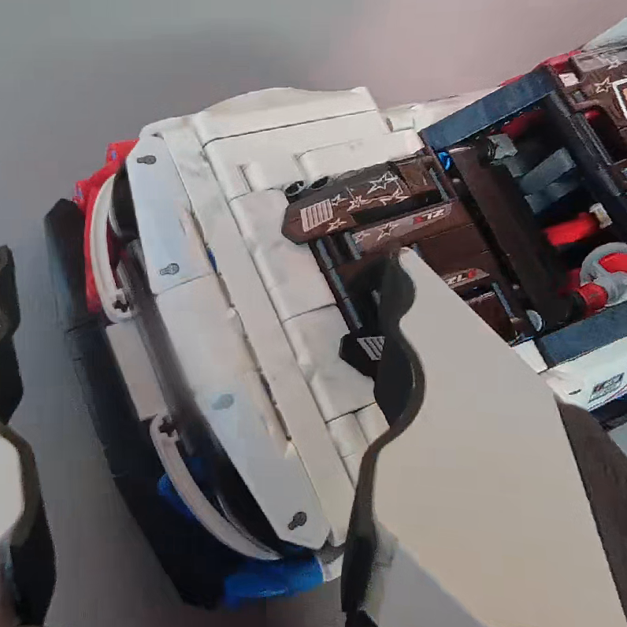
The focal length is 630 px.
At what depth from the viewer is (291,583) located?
145mm

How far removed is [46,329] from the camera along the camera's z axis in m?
0.169

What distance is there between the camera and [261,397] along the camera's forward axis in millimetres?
138

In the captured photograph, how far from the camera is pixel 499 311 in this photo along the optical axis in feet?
0.540

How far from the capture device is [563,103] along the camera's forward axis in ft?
0.587

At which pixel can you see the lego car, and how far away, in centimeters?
(264,288), 14.6 centimeters

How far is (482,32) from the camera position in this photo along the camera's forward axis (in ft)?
0.977
